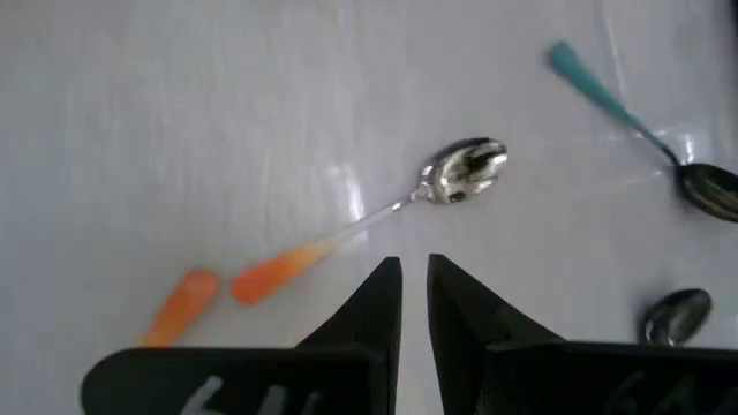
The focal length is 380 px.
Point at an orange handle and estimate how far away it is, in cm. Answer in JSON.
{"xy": [193, 294], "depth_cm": 18.4}
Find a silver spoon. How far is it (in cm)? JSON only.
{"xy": [459, 172], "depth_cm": 22.6}
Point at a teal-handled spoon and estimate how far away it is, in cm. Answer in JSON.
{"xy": [708, 183], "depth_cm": 26.6}
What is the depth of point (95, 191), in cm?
17.6
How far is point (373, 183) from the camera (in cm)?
21.6
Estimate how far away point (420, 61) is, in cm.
23.0
